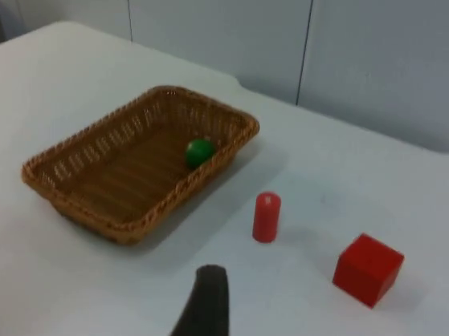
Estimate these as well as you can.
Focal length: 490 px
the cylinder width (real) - 1.1 inches
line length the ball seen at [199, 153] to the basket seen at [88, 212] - 7.3 inches
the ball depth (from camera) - 26.0 inches
